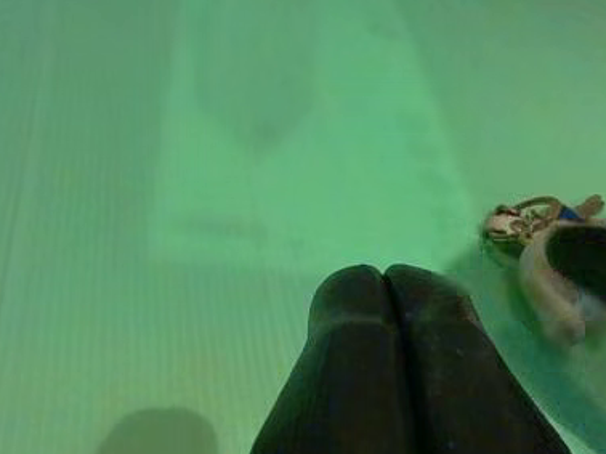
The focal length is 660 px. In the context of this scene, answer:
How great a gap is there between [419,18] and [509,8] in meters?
0.106

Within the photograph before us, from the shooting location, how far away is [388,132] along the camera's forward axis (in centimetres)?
28.7

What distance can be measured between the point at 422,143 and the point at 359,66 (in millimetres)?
60

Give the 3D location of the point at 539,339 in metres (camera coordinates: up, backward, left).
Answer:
(-0.039, -0.221, -0.082)

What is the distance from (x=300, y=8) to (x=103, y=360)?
0.239 meters

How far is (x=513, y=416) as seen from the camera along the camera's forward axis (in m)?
0.063

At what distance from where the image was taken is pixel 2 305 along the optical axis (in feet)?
0.578

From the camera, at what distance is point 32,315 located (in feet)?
0.578

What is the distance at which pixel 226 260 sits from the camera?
0.684 feet

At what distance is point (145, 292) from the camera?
0.627 ft

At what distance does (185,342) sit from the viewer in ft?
0.599

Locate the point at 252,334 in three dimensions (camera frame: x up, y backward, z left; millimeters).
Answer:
(-31, -191, 14)

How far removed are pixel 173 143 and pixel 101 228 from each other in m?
0.051

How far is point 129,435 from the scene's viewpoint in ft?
0.522

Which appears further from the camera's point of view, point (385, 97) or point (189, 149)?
point (385, 97)

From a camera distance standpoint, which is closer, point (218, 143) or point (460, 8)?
point (218, 143)

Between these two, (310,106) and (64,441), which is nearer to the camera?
(64,441)
